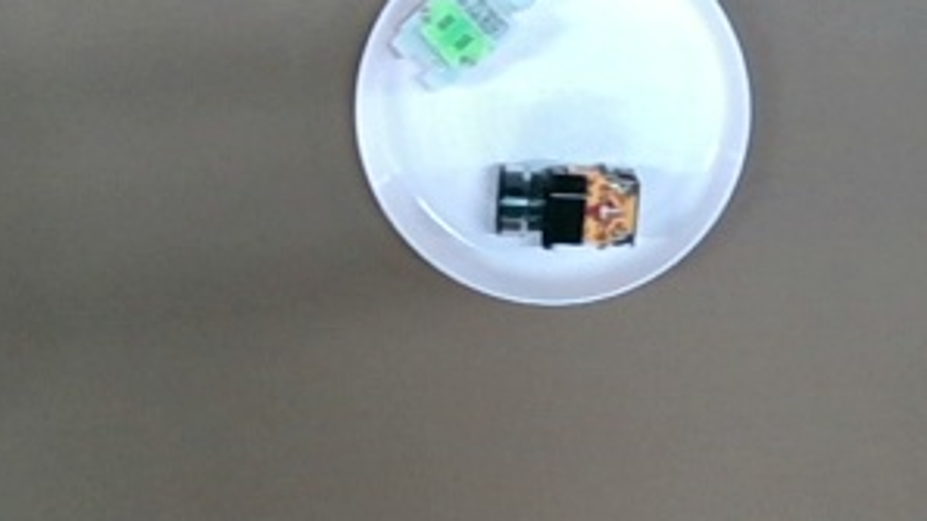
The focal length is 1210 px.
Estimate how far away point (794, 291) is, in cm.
60.7
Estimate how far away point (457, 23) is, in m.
0.547
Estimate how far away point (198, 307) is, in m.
0.604
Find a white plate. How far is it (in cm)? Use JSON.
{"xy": [672, 38], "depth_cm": 57.4}
